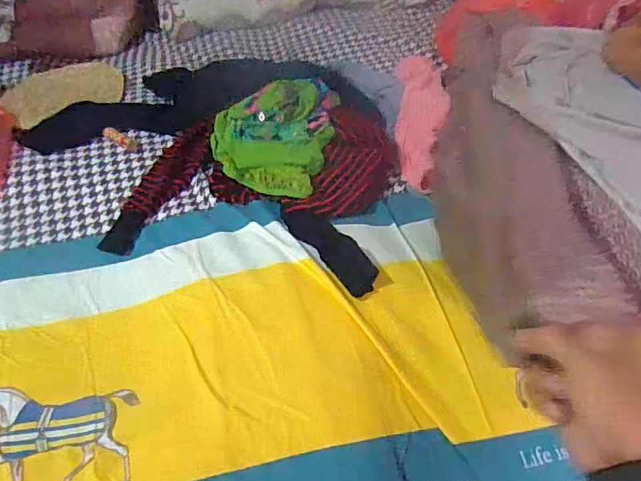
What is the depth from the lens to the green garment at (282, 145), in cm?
78.7
